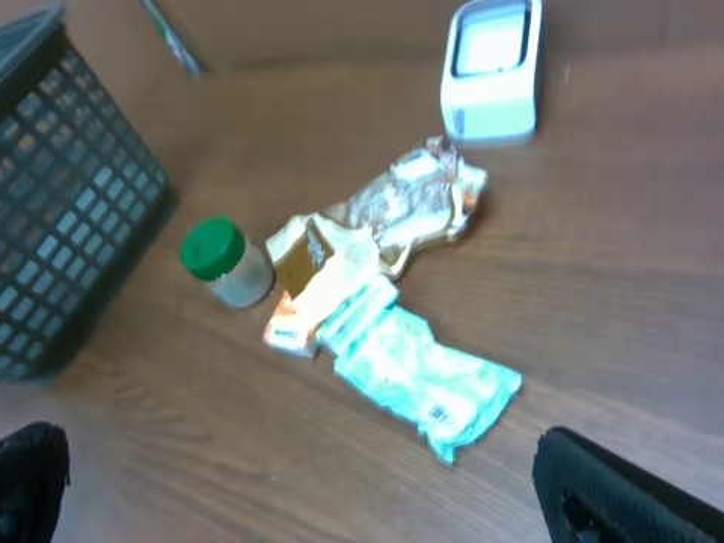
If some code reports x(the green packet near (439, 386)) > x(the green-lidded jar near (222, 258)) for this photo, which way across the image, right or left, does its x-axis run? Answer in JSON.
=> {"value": "right"}
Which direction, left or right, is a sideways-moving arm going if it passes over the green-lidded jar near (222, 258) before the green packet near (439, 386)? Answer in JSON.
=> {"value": "right"}
